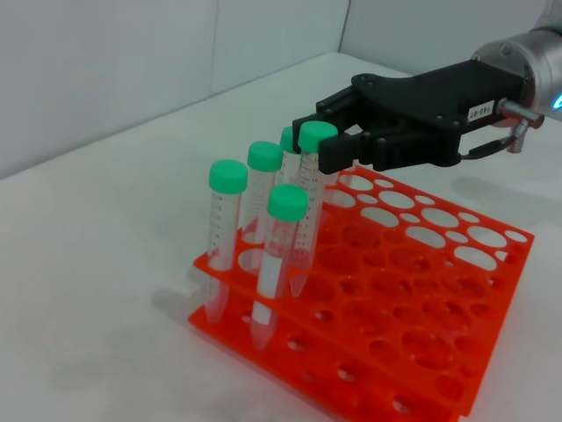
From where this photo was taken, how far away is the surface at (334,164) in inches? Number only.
11.7
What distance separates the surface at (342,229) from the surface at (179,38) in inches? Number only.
12.3
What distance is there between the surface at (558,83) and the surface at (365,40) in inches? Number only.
25.5
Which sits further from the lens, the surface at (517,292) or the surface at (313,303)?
surface at (517,292)
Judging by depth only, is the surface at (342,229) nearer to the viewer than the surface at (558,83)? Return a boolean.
False
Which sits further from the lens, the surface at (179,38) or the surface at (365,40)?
surface at (365,40)
